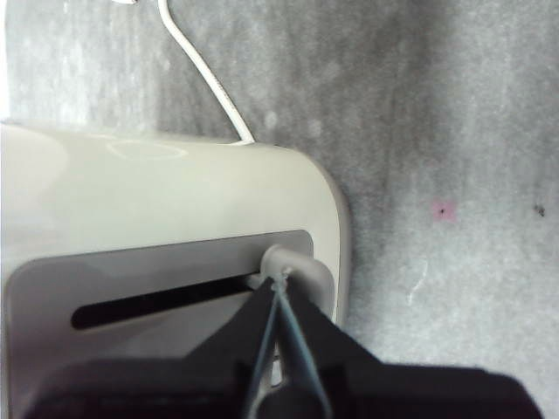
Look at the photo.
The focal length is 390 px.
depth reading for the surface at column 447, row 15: 16.7 cm.
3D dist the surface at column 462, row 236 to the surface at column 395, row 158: 4.7 cm.
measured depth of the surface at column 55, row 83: 60.0 cm.
